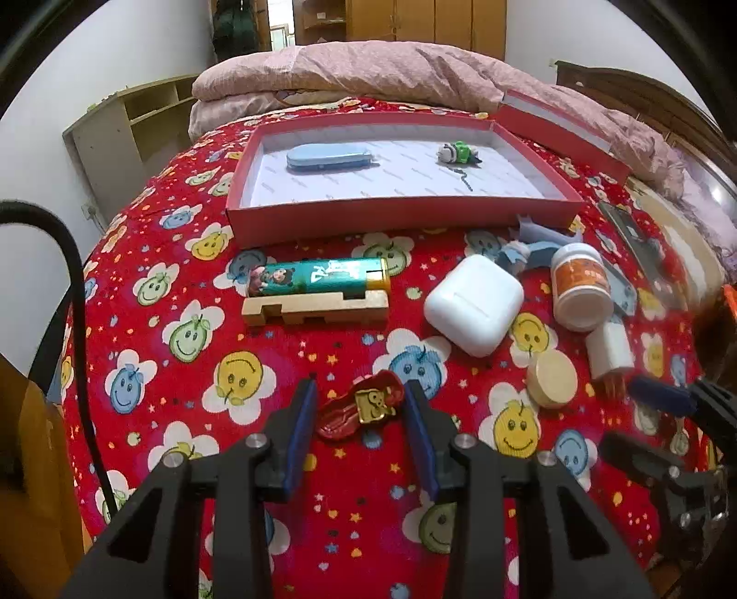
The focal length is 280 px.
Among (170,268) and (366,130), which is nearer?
(170,268)

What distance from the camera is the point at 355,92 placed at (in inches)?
22.70

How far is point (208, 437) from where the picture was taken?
0.11 metres

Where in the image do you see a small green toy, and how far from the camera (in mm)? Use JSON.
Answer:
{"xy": [457, 155], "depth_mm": 229}

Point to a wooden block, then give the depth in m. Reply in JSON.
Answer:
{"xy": [316, 310], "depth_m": 0.139}

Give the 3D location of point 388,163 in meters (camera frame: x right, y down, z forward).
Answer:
(0.029, -0.140, 0.234)

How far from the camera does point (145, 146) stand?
1.06 m

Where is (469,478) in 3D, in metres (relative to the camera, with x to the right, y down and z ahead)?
(0.030, 0.044, 0.062)

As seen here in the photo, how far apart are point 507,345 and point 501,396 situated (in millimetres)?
30

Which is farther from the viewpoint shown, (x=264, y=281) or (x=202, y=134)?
(x=202, y=134)

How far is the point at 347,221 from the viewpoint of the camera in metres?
0.17

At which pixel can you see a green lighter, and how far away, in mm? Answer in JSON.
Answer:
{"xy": [318, 275], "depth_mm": 150}

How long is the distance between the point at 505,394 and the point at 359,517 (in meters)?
0.09

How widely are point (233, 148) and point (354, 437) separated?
0.35 metres

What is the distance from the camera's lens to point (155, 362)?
129mm

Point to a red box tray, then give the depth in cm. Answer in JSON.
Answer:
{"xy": [401, 214], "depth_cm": 16.7}

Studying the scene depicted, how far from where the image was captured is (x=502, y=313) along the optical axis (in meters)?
0.12

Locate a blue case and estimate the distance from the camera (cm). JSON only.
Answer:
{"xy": [328, 159], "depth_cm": 21.7}

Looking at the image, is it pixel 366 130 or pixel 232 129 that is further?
pixel 232 129

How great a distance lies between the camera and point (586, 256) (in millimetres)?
127

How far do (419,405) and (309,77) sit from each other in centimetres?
79.1

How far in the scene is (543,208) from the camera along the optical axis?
0.17m
